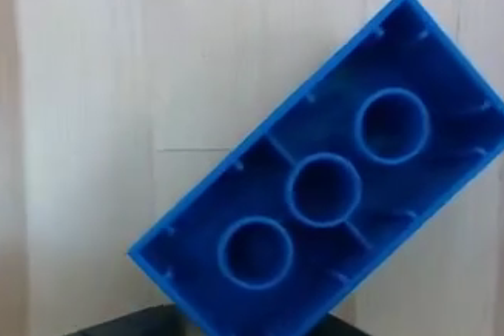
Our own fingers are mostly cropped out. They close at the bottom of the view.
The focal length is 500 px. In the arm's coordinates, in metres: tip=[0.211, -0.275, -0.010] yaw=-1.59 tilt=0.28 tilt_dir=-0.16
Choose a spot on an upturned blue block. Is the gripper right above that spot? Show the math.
Upturned blue block: at (330, 188)
Spot straight below the gripper: (227, 326)
Error right in the picture ≈ 0.012 m
Error up in the picture ≈ 0.029 m
Picture right, in the arm's axes = (cos(yaw), sin(yaw)) = (cos(-1.59), sin(-1.59)) = (-0.019, -1.000)
Picture up, in the arm's axes = (-sin(yaw), cos(yaw)) = (1.000, -0.019)
Move = error right * picture right + error up * picture up = 0.012 * (-0.019, -1.000) + 0.029 * (1.000, -0.019) = (0.029, -0.013) m
New position = tip + move = (0.211, -0.275) + (0.029, -0.013) = (0.240, -0.288) m
Distance to move = sqrt(0.029^2 + (-0.013)^2) = 0.032 m
Lined up (within 0.02 m)? 0.032 >= 0.02, so no
